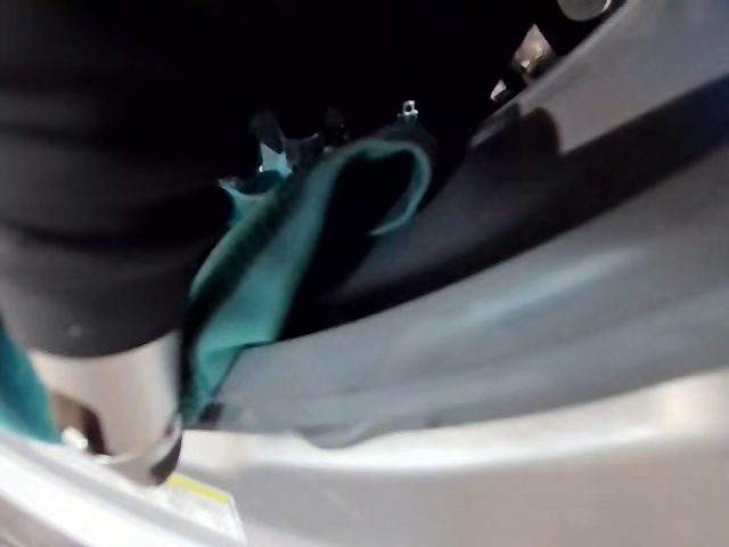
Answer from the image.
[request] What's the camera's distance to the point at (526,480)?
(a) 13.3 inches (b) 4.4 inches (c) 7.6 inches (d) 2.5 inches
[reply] (b) 4.4 inches
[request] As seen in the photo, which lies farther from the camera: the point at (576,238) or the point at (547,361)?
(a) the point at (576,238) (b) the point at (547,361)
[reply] (a) the point at (576,238)
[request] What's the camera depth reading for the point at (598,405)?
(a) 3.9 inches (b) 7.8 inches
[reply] (a) 3.9 inches
